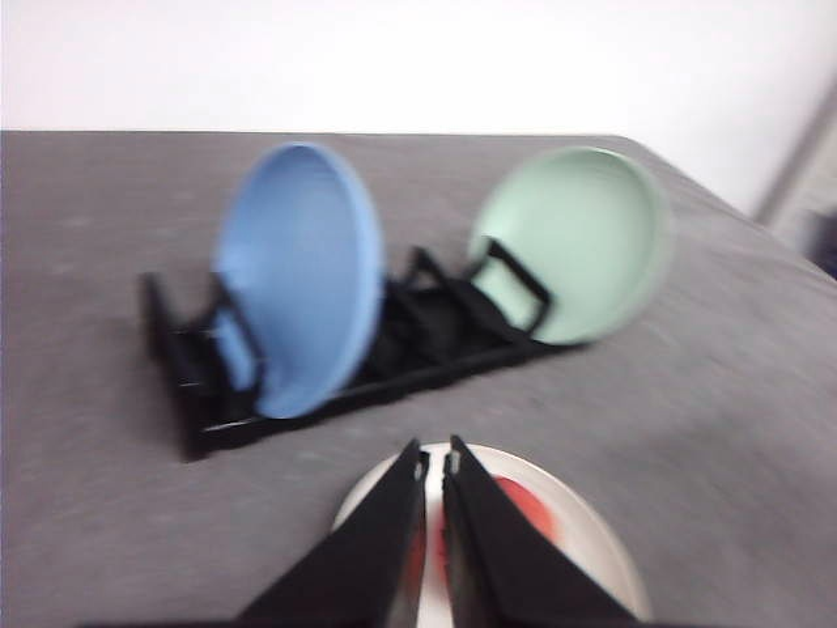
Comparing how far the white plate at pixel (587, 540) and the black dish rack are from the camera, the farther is the black dish rack.
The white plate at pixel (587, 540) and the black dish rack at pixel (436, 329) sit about 23.1 centimeters from each other.
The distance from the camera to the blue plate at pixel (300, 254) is 46.4 centimeters.
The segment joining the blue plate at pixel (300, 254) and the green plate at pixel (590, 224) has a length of 30.0 centimeters.
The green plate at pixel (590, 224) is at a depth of 60.2 centimeters.
